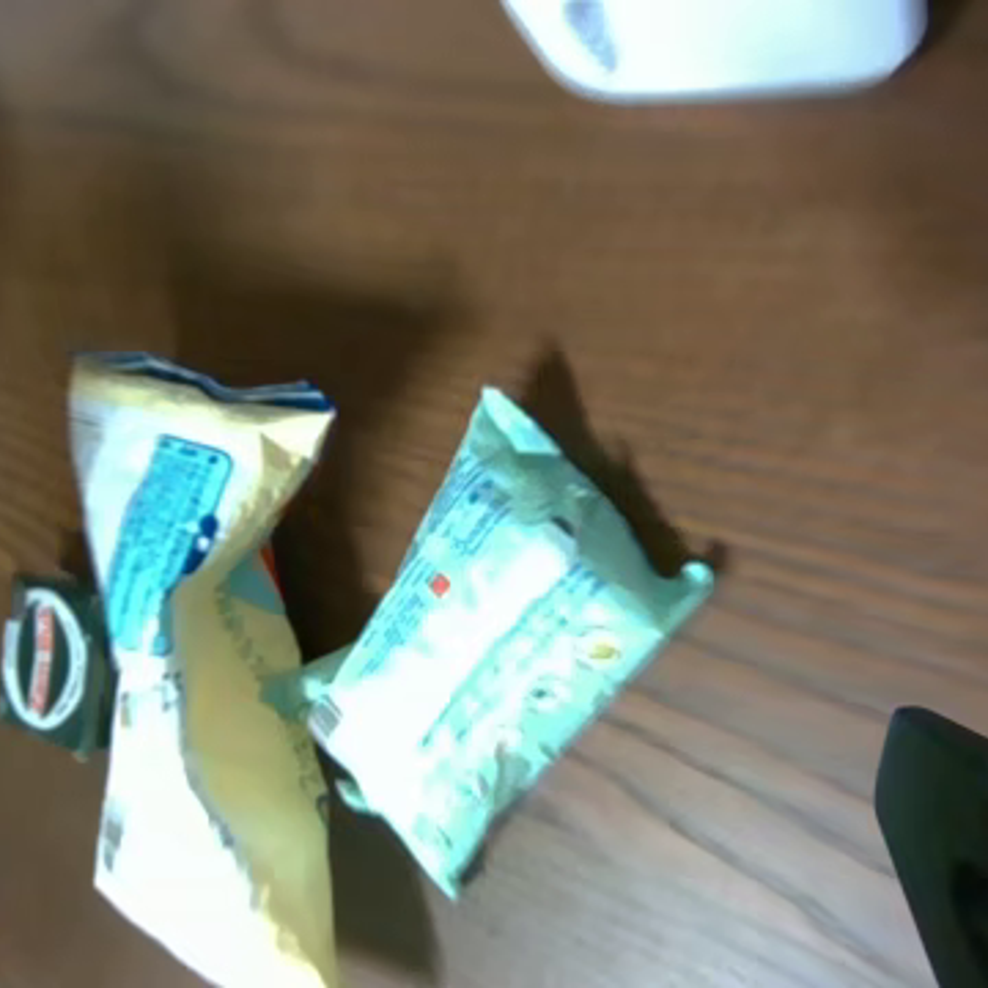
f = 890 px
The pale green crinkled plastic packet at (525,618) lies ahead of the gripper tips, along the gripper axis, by 11.7 centimetres.
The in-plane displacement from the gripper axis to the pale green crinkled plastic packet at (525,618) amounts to 3.1 centimetres to the right and 5.0 centimetres down.
